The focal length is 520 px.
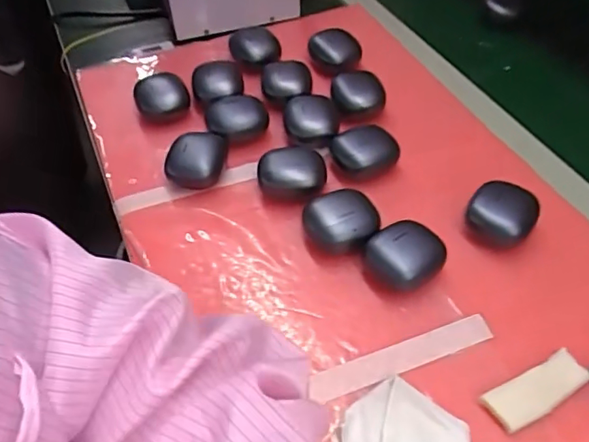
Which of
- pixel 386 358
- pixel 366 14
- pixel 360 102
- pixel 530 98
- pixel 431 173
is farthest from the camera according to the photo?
pixel 530 98

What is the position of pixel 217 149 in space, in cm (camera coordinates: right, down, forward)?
(-6.9, -6.4, 46.4)

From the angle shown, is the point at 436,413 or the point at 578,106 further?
the point at 578,106

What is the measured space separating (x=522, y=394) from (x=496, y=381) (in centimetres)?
1.6

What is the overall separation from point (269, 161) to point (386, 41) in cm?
22.0

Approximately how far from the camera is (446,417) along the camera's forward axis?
1.038 feet

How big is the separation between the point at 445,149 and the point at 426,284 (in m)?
0.137

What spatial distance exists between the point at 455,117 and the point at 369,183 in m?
0.096

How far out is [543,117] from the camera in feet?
4.931

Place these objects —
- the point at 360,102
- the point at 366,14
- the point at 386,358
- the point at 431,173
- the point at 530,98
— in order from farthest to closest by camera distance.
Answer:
the point at 530,98 > the point at 366,14 > the point at 360,102 > the point at 431,173 > the point at 386,358

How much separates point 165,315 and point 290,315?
0.420 ft

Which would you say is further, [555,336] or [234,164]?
[234,164]

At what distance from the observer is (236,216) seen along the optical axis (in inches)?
16.95

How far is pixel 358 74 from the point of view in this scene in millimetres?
512

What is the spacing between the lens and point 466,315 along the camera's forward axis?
366mm

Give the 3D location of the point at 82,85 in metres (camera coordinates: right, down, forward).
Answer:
(-0.235, -0.150, 0.576)

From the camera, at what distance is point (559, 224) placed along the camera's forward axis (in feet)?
1.315

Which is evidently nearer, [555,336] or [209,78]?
[555,336]

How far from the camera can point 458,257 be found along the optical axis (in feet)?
1.267

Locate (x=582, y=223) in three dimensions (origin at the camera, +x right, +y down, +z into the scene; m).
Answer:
(0.223, 0.002, 0.402)

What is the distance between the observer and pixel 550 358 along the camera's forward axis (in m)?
0.337

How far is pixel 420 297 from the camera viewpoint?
37.2cm

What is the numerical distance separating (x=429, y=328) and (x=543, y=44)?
1280mm
